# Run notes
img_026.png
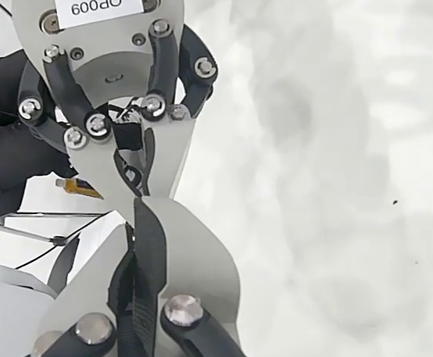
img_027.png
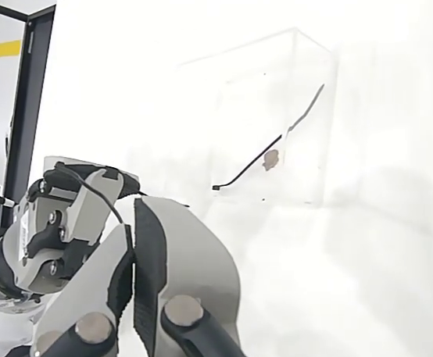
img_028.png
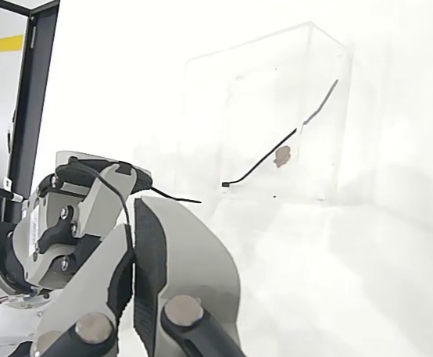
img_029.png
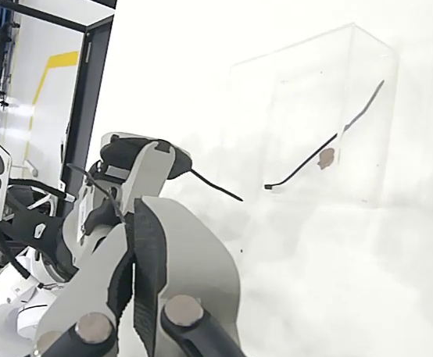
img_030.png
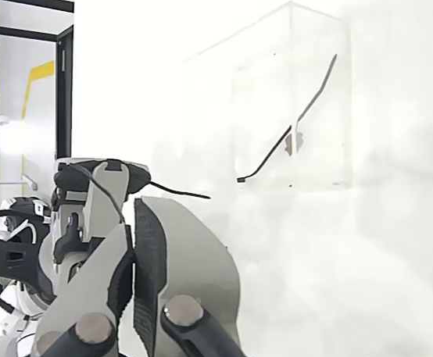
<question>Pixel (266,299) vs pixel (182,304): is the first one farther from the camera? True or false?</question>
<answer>true</answer>
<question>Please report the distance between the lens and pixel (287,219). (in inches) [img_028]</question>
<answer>10.0 inches</answer>
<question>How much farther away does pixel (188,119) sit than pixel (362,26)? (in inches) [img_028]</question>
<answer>3.6 inches</answer>
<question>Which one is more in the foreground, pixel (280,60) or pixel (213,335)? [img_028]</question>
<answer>pixel (213,335)</answer>
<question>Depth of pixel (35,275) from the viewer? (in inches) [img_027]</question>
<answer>9.2 inches</answer>
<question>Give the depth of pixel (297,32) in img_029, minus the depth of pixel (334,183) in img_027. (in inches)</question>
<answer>2.6 inches</answer>
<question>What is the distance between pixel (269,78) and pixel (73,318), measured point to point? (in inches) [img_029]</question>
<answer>10.5 inches</answer>
